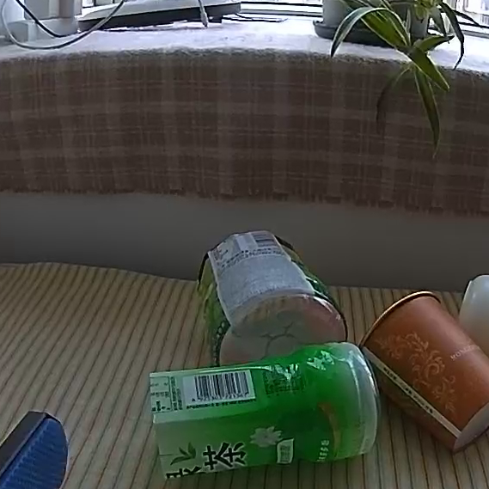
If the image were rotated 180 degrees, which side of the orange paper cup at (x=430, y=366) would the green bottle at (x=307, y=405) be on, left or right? Right.
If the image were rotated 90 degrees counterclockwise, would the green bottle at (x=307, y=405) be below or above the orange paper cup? Below.
